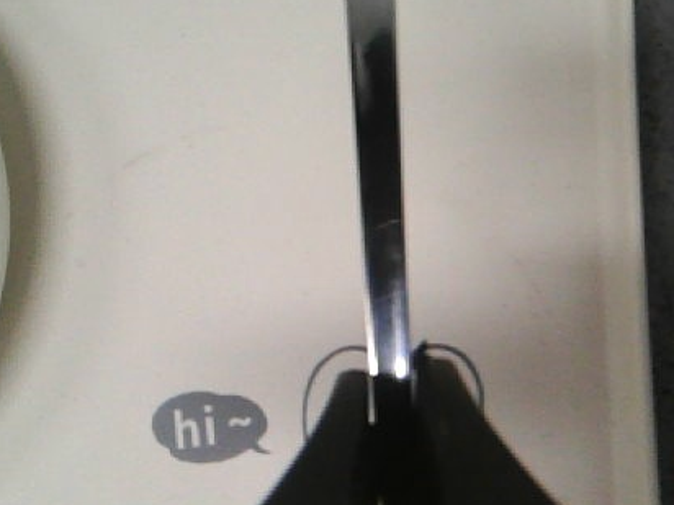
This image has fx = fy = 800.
* **pixel <74, 229> minus pixel <557, 203> depth:** 3.1 cm.
* **camera-to-pixel <272, 461> distance:** 21.7 cm.
* **pixel <339, 201> depth estimate:** 22.0 cm.
* **camera range to pixel <457, 218>:** 21.2 cm.
* **distance from camera to pixel <300, 314>:** 21.9 cm.
* **depth at pixel <332, 187>:** 22.1 cm.
* **straight-line distance pixel <457, 218> to pixel <332, 187>:** 3.5 cm.
